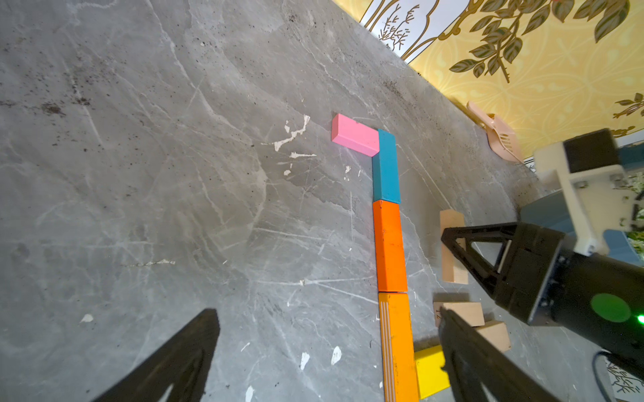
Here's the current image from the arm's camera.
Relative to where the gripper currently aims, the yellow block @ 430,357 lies 10.5 centimeters to the right and 14.7 centimeters down.
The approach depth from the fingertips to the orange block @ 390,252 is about 12.3 centimeters.
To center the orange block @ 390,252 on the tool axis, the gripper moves 6.9 centimeters to the right and 6.9 centimeters down.
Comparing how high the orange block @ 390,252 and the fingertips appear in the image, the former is higher.
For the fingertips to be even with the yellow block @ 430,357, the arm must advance 6.8 centimeters.
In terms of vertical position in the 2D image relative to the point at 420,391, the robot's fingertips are further up.
